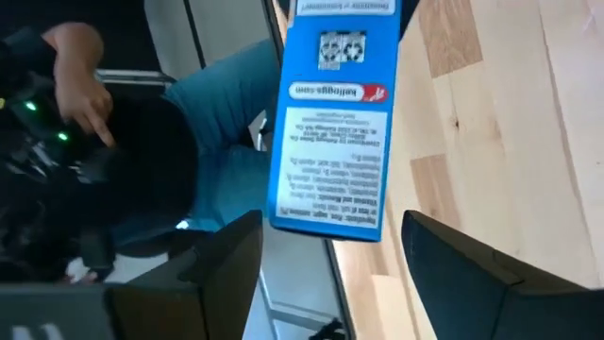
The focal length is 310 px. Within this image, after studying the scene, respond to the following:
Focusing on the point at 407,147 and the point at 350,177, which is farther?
the point at 407,147

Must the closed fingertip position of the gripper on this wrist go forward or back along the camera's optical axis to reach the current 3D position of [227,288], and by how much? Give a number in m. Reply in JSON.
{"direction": "back", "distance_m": 0.037}

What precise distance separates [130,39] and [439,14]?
8.783 feet

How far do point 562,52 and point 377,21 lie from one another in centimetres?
21.4

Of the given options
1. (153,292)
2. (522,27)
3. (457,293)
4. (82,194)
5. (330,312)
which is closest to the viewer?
(153,292)

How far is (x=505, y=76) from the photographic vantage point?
0.259m

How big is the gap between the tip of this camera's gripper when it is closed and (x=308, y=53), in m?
0.063

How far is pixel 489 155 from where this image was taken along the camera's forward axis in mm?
279

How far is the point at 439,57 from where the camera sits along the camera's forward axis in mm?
292

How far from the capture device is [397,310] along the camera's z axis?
386 millimetres

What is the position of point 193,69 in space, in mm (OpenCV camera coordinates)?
(-827, -766, 2256)

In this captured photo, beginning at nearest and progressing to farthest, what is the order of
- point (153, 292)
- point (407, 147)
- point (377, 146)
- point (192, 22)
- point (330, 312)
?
point (153, 292), point (377, 146), point (407, 147), point (330, 312), point (192, 22)

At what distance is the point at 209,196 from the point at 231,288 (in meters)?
0.774

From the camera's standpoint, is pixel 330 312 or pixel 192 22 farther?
pixel 192 22

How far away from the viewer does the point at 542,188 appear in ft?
0.840

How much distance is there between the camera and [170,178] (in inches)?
29.05

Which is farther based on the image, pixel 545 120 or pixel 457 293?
pixel 545 120

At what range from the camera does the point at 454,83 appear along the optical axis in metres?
0.288

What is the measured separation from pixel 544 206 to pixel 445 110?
0.118 metres

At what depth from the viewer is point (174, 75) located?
8.181ft

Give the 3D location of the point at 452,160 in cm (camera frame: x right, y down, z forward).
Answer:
(14.8, -1.2, 30.3)

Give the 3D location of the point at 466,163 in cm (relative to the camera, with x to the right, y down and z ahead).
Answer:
(15.7, -0.8, 29.4)

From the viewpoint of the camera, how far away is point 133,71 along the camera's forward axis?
2.261 meters

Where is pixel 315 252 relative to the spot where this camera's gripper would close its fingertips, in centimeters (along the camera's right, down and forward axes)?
(5.3, 45.4, 168.4)

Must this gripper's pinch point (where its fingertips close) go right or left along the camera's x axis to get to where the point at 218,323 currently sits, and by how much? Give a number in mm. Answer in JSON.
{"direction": "left", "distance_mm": 30}

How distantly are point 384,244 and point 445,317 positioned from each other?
313 mm

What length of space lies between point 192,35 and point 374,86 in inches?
95.44
